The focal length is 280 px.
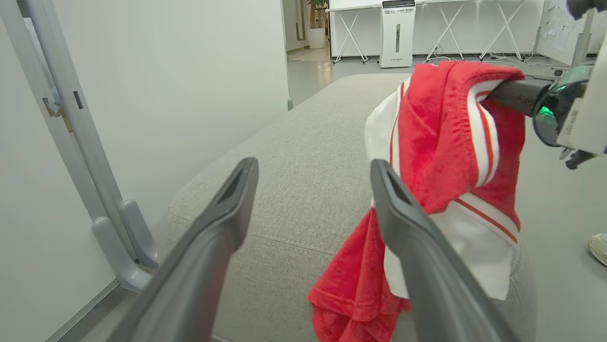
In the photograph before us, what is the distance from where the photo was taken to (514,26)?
2.639 m

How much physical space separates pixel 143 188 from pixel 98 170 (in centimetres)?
12.0

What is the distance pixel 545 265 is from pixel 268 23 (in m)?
1.182

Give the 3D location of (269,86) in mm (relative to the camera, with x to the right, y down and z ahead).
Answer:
(-140, -356, 1178)

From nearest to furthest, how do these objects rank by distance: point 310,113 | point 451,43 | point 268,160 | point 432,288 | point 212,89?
point 432,288 < point 268,160 < point 310,113 < point 212,89 < point 451,43

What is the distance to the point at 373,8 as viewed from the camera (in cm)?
308.3

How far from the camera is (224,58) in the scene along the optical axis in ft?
2.939

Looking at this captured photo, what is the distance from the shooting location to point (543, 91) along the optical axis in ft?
0.564

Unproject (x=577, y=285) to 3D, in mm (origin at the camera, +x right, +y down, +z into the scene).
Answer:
(615, 258, 613)

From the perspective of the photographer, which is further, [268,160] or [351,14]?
[351,14]

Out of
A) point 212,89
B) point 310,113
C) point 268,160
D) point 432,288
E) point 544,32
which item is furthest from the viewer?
point 544,32

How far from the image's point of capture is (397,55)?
288.1cm

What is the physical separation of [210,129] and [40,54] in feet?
1.502

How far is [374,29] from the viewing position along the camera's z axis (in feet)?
10.577

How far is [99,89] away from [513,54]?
3.537 meters

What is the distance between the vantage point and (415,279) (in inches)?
2.98

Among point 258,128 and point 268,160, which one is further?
point 258,128

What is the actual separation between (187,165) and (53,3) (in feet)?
1.516

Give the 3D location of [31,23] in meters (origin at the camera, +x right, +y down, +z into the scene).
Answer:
(-0.455, -0.244, 0.436)

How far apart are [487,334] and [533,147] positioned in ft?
5.095

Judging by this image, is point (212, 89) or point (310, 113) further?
point (212, 89)

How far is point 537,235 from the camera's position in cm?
76.5

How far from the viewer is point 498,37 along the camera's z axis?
8.981 ft
